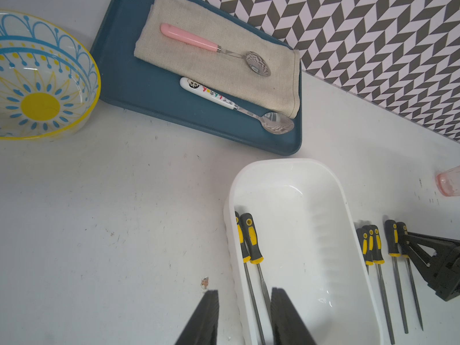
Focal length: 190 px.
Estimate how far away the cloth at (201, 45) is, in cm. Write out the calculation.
Actual span ≈ 27.6 cm
Edges: (146, 22), (298, 86)
Span in the image = √((298 - 146)² + (86 - 22)²) = 165 px
Distance = focal length · actual span / span in the image = 190 · 27.6 / 165 = 31.8 cm
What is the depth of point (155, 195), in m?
0.248
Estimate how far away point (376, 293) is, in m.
0.329
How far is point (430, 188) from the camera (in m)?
0.487
